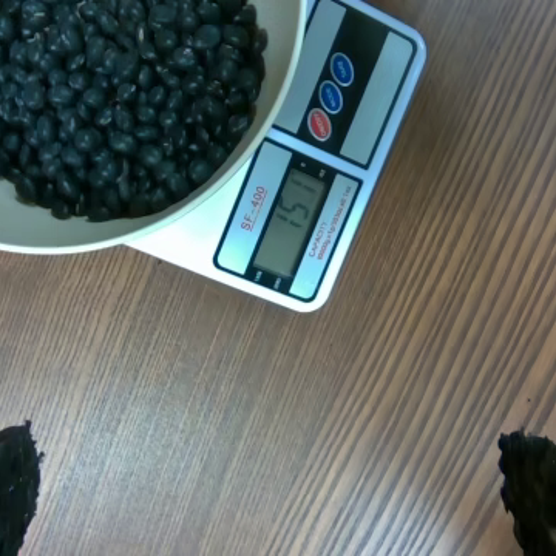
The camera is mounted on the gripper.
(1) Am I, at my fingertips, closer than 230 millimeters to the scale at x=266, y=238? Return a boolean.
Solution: True
